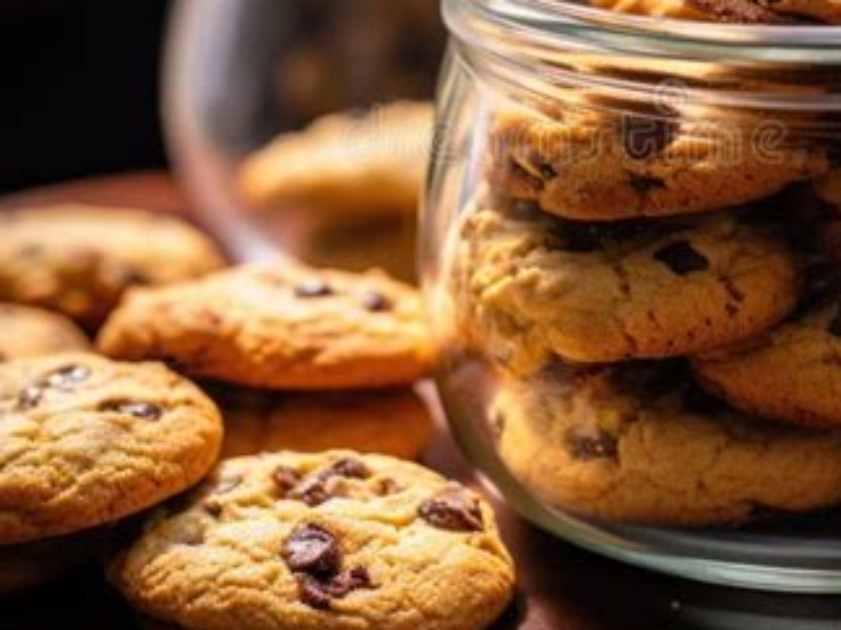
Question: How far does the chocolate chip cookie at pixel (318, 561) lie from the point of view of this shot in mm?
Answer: It's about 507 millimetres away.

